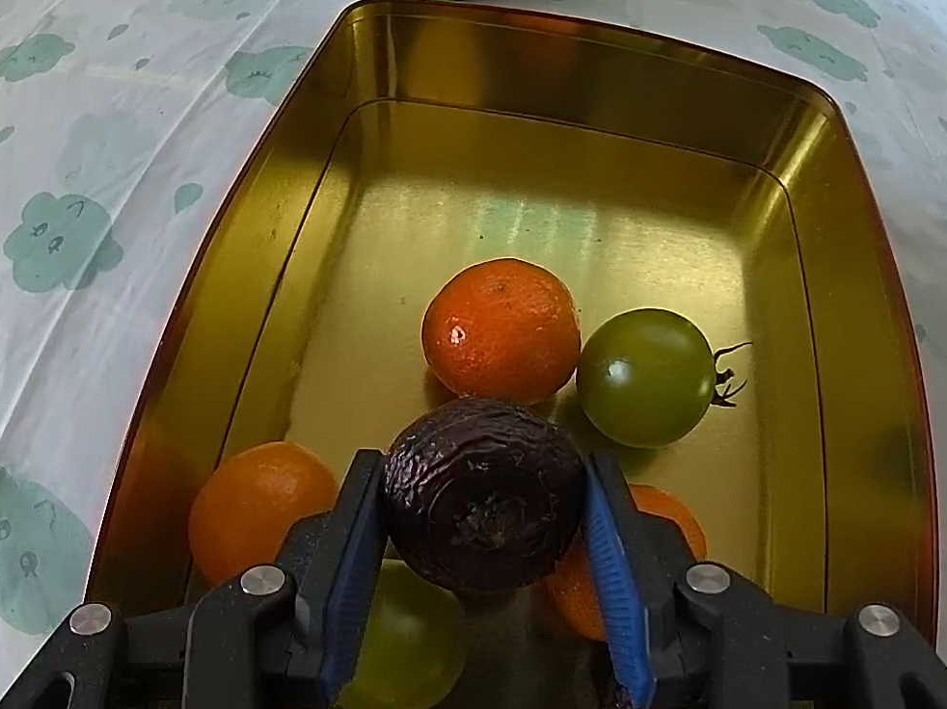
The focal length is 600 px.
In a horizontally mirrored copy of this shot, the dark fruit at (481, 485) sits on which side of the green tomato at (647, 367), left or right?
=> right
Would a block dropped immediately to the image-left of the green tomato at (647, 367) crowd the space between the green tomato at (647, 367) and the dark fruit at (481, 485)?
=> yes
